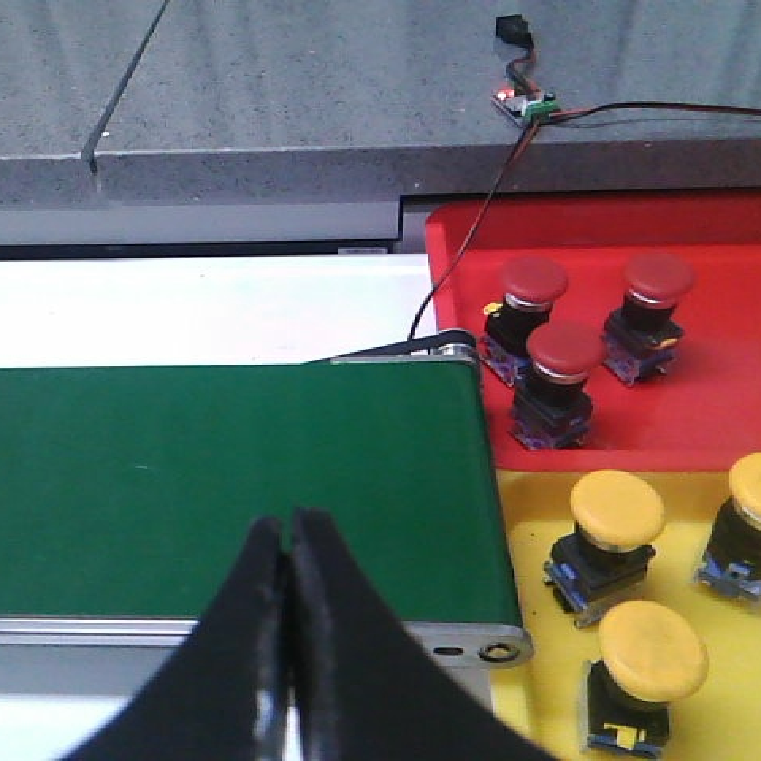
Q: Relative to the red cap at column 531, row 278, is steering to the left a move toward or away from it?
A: away from
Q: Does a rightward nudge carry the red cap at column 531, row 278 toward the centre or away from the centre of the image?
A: away from the centre
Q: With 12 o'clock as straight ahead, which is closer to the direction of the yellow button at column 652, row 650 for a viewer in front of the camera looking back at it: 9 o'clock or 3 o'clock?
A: 9 o'clock
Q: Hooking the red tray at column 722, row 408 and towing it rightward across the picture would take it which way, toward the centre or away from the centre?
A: away from the centre
